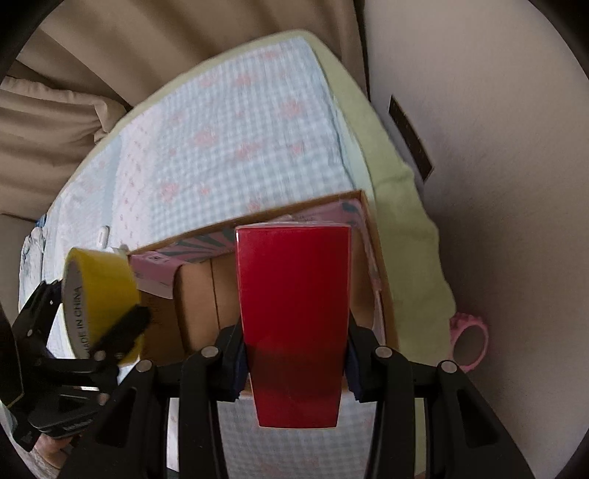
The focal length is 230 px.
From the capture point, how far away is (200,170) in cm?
34.9

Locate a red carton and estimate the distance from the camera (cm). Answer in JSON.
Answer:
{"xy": [294, 324], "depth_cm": 8.3}

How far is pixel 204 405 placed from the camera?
49 mm

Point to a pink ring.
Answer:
(469, 341)

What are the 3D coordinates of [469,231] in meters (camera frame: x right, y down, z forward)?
(0.339, -0.035, 0.344)

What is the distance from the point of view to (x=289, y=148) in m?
0.308

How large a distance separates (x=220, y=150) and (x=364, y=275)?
0.981ft

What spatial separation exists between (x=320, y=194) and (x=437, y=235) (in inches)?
6.81

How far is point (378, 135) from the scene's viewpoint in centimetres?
29.4

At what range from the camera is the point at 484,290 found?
12.22 inches

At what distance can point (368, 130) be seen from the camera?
0.963ft

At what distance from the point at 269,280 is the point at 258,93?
0.402 meters

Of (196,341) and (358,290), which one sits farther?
(196,341)

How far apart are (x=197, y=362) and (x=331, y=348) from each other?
0.051 metres

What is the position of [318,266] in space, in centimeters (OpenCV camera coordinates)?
(0.9, 0.6, 8.0)

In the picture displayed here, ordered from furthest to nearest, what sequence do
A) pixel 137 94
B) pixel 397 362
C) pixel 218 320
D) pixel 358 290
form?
pixel 137 94
pixel 218 320
pixel 358 290
pixel 397 362

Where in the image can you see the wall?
(496, 147)

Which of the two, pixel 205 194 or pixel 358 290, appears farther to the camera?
pixel 205 194

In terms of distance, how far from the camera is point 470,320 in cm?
29.6

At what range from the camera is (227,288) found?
0.990 ft
